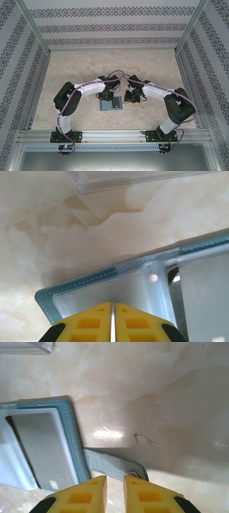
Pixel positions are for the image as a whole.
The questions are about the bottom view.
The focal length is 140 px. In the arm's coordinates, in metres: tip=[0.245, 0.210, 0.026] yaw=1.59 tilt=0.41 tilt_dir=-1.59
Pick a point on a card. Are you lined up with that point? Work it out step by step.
Card: pixel (43, 445)
Going straight down, the gripper lands at: (123, 468)
Error right in the picture: about -0.071 m
Error up in the picture: about 0.008 m
Picture right, in the arm's axes = (cos(yaw), sin(yaw)) = (cos(1.59), sin(1.59)) = (-0.019, 1.000)
Picture up, in the arm's axes = (-sin(yaw), cos(yaw)) = (-1.000, -0.019)
Move = error right * picture right + error up * picture up = -0.071 * (-0.019, 1.000) + 0.008 * (-1.000, -0.019) = (-0.007, -0.071) m
New position = tip + move = (0.245, 0.210) + (-0.007, -0.071) = (0.238, 0.139) m
Distance to move = sqrt((-0.007)^2 + (-0.071)^2) = 0.071 m
Lined up (within 0.02 m)? 0.071 >= 0.02, so no
